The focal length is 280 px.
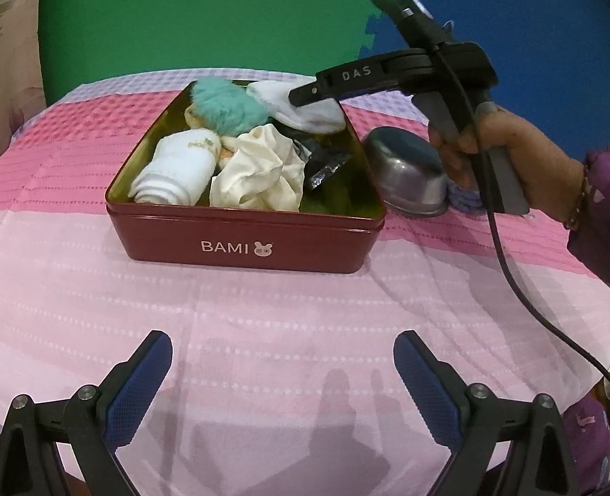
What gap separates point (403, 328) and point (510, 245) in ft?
0.678

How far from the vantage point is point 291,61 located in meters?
0.461

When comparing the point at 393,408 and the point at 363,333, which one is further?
the point at 363,333

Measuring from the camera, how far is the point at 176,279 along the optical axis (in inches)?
6.34

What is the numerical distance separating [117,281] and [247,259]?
0.090 meters

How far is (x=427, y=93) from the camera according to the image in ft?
0.521

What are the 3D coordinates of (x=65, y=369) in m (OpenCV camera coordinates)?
(-0.139, 0.071, 0.104)

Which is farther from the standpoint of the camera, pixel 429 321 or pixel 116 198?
pixel 429 321

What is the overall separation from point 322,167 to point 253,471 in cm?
22.0

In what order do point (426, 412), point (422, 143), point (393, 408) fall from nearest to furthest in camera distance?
point (426, 412) < point (393, 408) < point (422, 143)

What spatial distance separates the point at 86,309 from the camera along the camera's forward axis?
13.2 centimetres

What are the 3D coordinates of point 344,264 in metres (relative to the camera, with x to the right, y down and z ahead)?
(0.026, 0.011, 0.180)

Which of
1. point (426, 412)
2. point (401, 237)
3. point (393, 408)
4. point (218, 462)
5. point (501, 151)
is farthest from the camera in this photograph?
point (401, 237)

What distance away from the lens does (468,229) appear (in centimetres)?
25.5

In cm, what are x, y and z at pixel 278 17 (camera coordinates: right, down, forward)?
(-3.9, -43.8, 38.7)

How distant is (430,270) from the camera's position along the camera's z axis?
0.207 meters

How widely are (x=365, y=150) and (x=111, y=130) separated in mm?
309

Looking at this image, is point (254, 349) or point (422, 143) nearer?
point (254, 349)

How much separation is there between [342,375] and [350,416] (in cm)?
2.4

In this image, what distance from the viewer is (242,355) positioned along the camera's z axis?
14.0 centimetres

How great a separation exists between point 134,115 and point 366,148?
1.006 feet

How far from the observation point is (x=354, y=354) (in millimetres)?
152

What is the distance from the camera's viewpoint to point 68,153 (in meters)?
0.227
